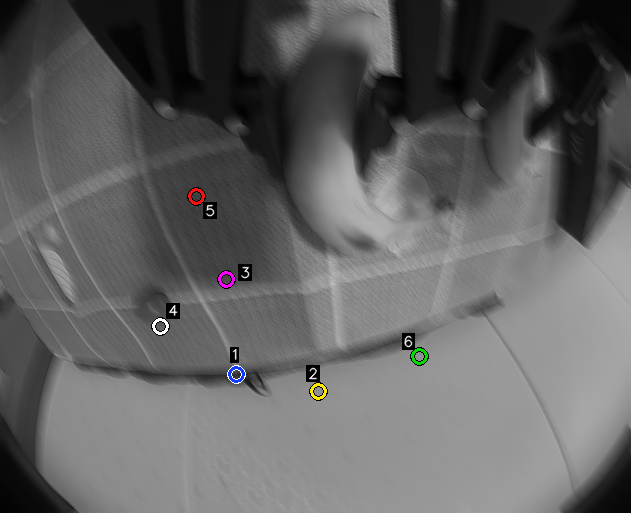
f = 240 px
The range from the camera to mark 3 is 16cm.
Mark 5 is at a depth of 12cm.
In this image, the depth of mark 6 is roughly 24cm.
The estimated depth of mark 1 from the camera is 21cm.
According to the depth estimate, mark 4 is 17cm from the camera.
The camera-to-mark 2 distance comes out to 22cm.
